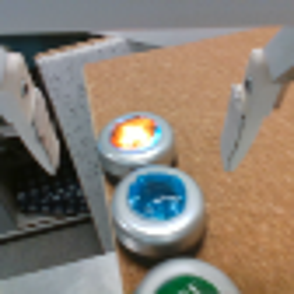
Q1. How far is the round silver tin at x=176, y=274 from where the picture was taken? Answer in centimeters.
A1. 22

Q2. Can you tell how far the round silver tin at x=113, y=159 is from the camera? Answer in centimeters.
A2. 30

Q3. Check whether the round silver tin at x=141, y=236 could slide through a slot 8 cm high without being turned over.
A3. yep

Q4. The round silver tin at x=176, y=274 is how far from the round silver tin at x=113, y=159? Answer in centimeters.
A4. 12

